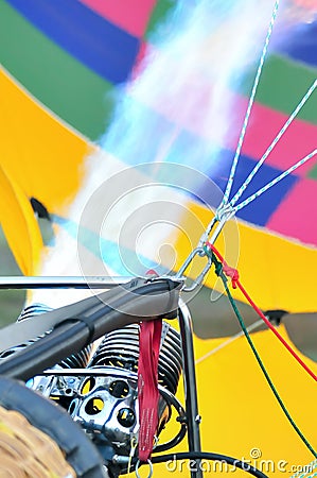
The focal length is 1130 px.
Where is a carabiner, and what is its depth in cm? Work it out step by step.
Location: (201, 273)
Edge pixels: (187, 291), (201, 248)
Size in the image = sqrt((201 - 187)^2 + (291 - 248)^2) = 45 px
True size: about 9.5 cm
Distance from the camera = focal length * true size / size in the image = 1130 * 9.5 / 45 = 238.6 cm
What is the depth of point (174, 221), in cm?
246.7
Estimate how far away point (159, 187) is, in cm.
276.9
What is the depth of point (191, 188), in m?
2.55
